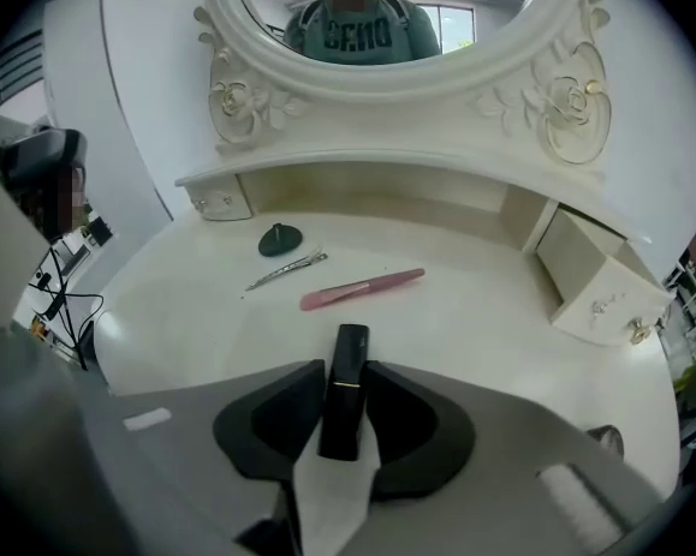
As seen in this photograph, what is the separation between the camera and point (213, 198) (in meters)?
0.249

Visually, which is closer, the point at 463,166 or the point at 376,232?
the point at 463,166

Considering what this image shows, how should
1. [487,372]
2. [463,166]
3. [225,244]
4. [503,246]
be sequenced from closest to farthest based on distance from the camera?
[487,372]
[463,166]
[503,246]
[225,244]

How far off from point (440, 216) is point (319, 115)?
22.8cm

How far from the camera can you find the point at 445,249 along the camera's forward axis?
0.174 meters

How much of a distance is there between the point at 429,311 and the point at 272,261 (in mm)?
168

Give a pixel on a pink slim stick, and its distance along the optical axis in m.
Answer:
(362,288), 0.154 m

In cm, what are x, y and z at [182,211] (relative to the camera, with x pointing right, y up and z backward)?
(-42.8, 16.7, -35.4)

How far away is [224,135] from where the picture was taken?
0.850 ft

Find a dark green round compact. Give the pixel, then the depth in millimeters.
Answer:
[278,240], 199 millimeters

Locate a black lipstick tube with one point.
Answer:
(348, 353)

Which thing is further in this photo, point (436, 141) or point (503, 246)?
point (436, 141)

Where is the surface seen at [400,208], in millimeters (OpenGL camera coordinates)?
(69, 90, -222)

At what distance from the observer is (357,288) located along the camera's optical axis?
0.506ft

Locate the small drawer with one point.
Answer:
[593, 281]

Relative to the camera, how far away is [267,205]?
0.872 ft

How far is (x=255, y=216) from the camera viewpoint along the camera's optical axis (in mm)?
259

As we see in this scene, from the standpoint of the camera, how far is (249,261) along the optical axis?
20.2cm

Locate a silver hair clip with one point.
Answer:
(283, 270)

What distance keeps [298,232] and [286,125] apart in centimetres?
19.8

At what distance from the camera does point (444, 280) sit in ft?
0.505

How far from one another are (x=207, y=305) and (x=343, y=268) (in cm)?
15.6
